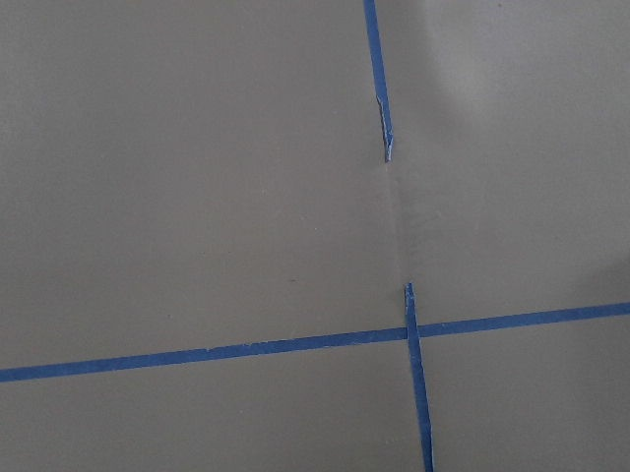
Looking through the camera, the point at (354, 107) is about 16.0 in away.
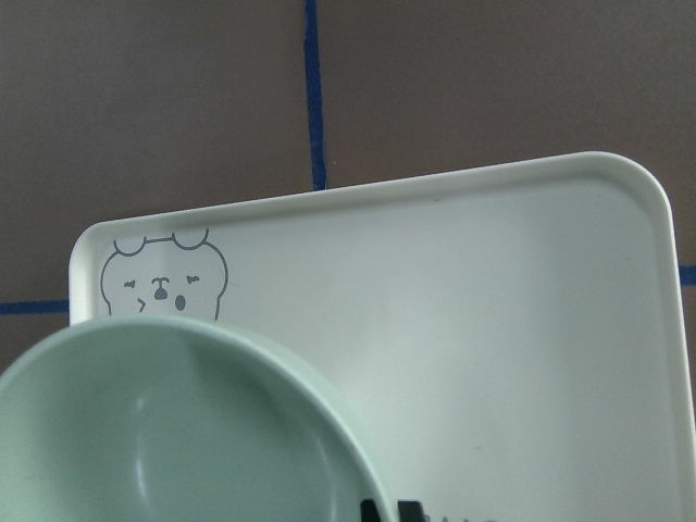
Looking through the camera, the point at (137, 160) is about 14.5 in away.
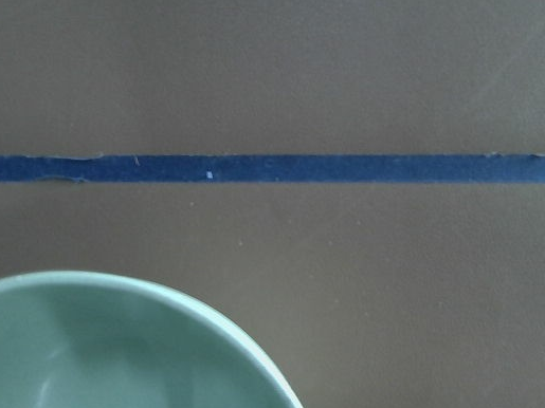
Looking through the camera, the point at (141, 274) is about 7.0 in away.
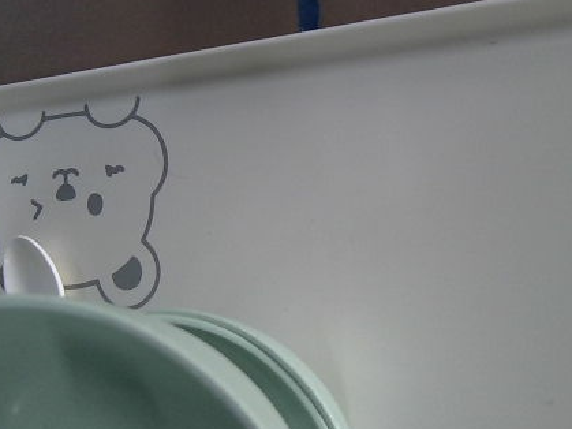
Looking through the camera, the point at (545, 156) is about 9.1 in away.
